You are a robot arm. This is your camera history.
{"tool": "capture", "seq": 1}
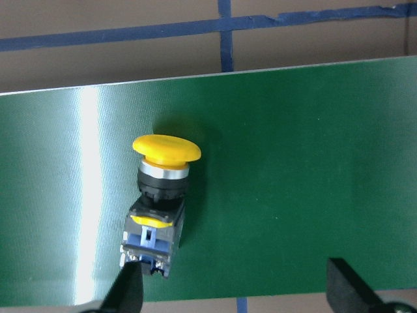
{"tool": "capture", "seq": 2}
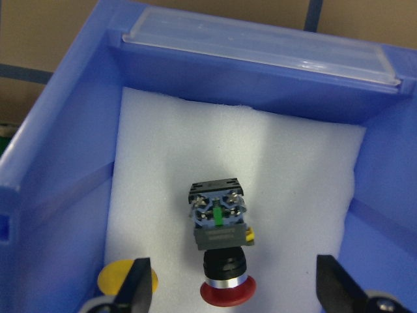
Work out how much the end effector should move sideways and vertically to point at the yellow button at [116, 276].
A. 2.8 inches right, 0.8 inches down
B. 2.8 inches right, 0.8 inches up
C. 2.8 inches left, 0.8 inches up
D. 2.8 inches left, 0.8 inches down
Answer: D
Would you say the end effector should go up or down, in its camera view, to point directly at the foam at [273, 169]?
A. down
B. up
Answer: B
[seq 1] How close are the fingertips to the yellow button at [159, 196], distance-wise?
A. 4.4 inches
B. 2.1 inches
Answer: B
